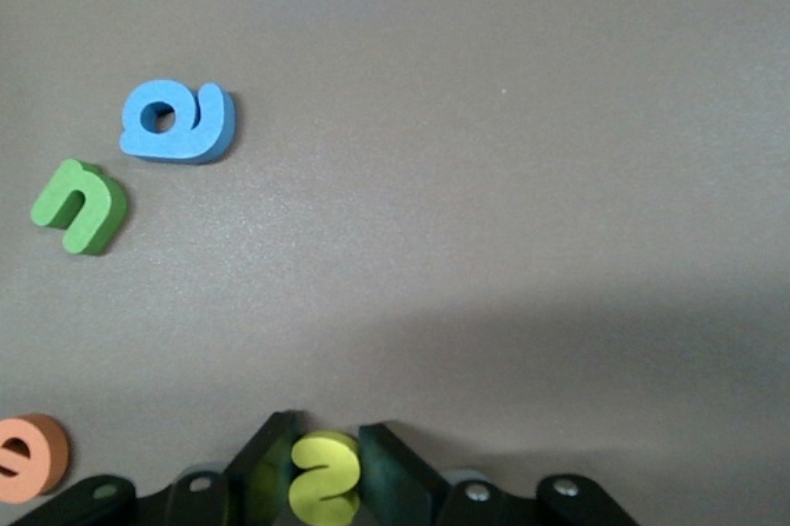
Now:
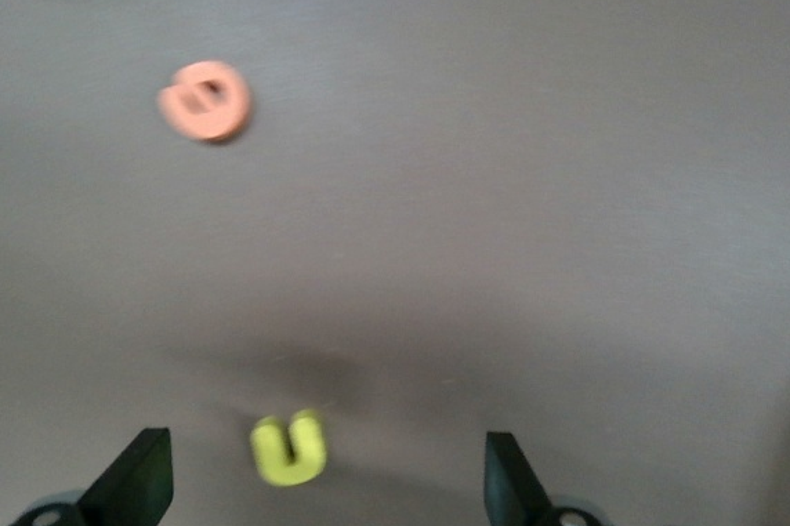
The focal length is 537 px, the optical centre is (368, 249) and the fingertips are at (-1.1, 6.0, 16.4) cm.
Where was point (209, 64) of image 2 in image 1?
[3, 423]
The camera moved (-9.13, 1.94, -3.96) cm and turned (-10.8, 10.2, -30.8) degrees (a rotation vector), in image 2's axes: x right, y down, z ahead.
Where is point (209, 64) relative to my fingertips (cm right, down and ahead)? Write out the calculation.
In image 1: (3, 423)
Lens distortion: small
With the camera's turn undone = (3, 423) rotated by (10.8, -10.2, 30.8) degrees = (-169, 72)
Disparity in x = -169 - 209 = -378 px
Pixels from centre = -169 - 368 = -537 px
Depth = (focal length × move right - pixels from centre × move ahead) / disparity = (537 × (-9.13) - (-537) × (-3.96)) / (-378) = (-4902.81 - 2126.52) / (-378) = -7029.33 / (-378) = 18.6 cm
Right of the camera = (x - centre x) × depth / focal length = (209 - 368) × 18.6 / 537 = -5.5 cm
Down from the camera = (y - centre y) × depth / focal length = (64 - 249) × 18.6 / 537 = -6.4 cm
Offset = (right, down, depth) - fingertips = (-5.5, -6.4, 18.6) - (-1.1, 6.0, 16.4) = (-4.4, -12.4, 2.2) cm
Between the fingers? no
